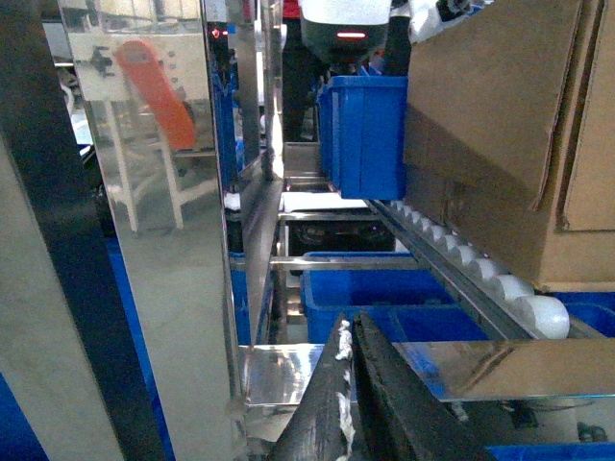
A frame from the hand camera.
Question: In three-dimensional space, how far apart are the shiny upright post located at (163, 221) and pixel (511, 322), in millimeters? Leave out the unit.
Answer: 247

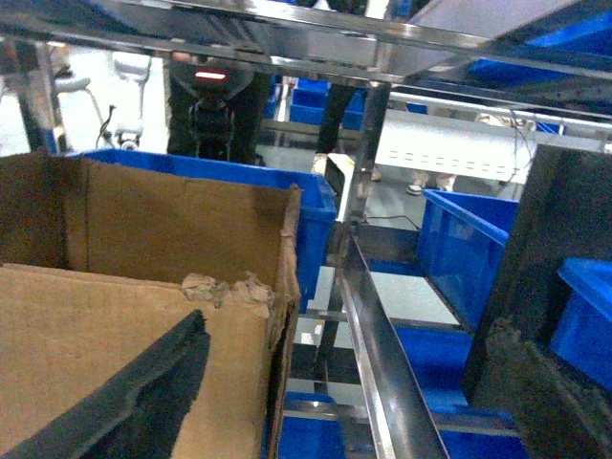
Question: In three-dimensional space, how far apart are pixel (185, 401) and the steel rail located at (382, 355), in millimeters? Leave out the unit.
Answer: 426

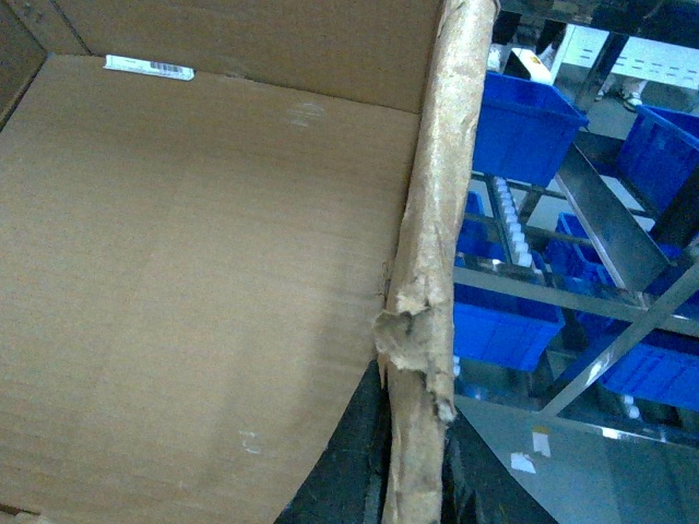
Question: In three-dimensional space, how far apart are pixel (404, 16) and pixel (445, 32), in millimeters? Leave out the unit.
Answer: 148

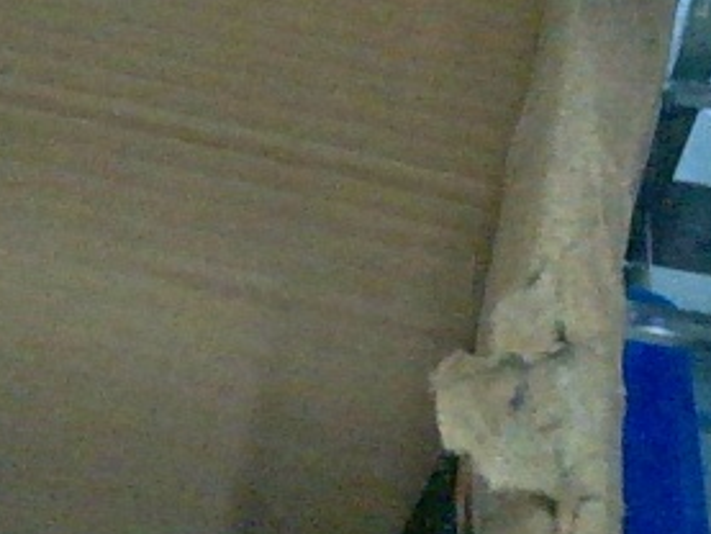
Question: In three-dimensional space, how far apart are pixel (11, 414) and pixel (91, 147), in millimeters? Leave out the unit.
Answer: 74

